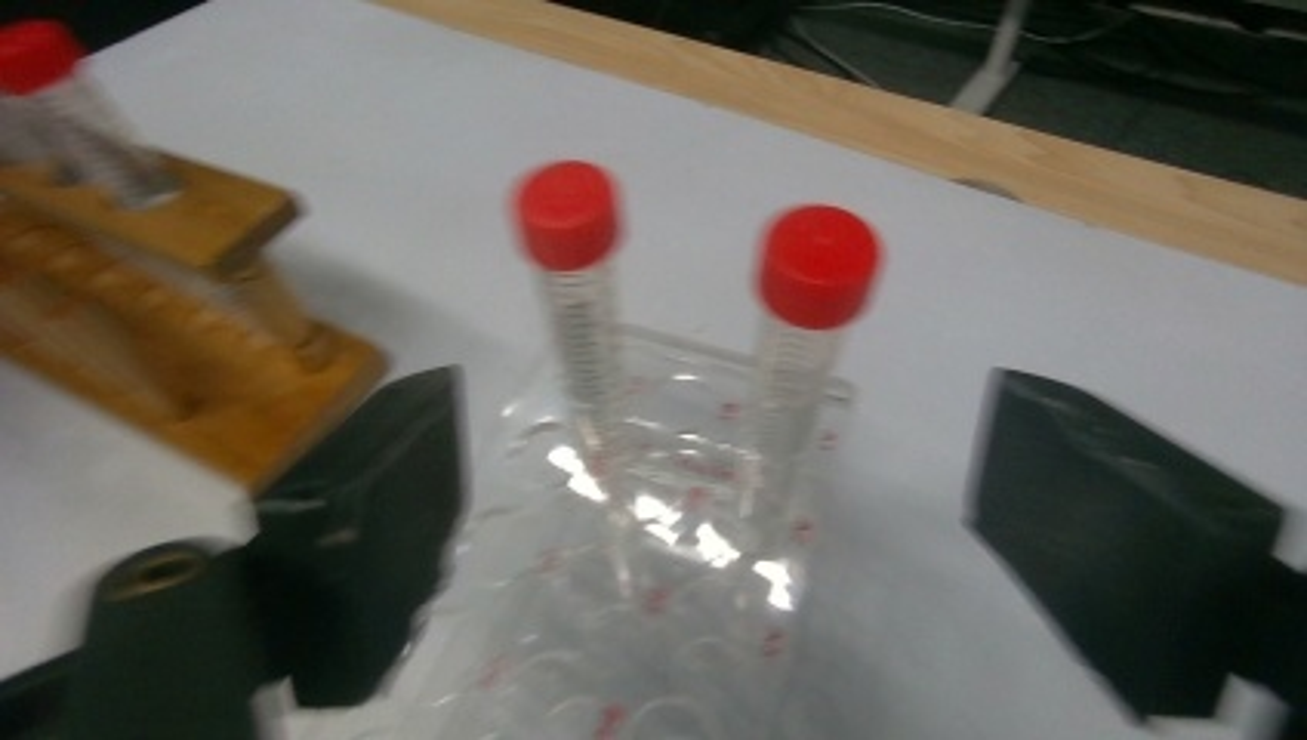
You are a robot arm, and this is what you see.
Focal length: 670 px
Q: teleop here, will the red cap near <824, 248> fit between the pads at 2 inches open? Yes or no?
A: yes
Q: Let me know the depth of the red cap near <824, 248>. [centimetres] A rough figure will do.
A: 11 centimetres
